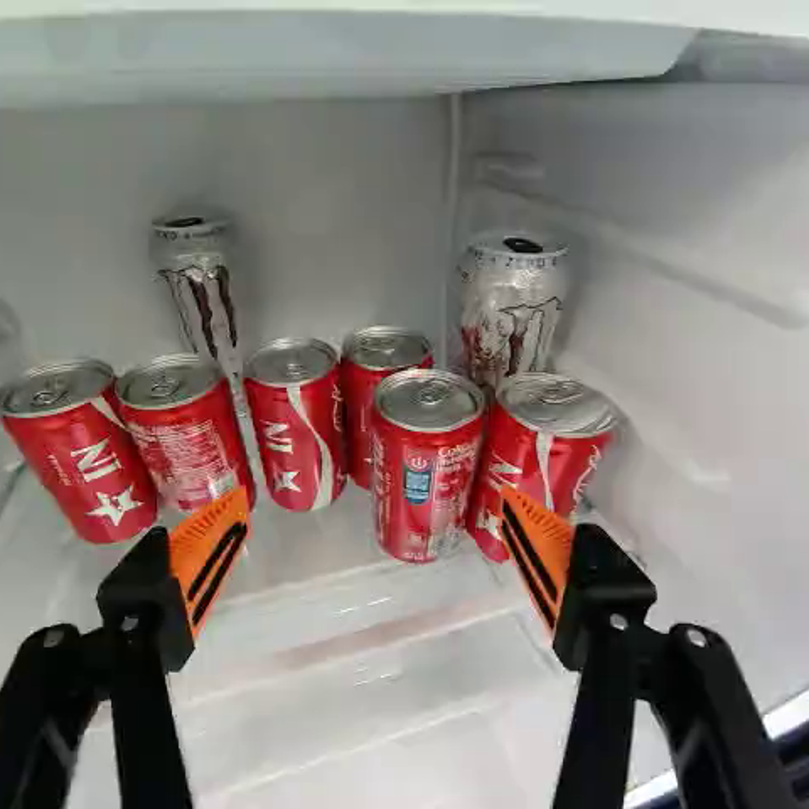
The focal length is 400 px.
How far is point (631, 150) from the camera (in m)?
0.20
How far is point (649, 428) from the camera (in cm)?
21.8
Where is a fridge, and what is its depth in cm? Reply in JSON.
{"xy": [703, 150], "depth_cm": 16.6}
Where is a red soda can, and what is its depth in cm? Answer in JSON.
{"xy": [59, 408], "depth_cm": 19.5}
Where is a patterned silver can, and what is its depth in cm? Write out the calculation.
Pixel: (513, 273)
Endpoints: (461, 311), (562, 308)
Apparent size = sqrt((562 - 461)**2 + (311 - 308)**2) = 101 px
Real size ~ 5.6 cm
Depth = focal length * real size / apparent size = 400 * 5.6 / 101 = 22.2 cm
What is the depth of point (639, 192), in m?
0.20
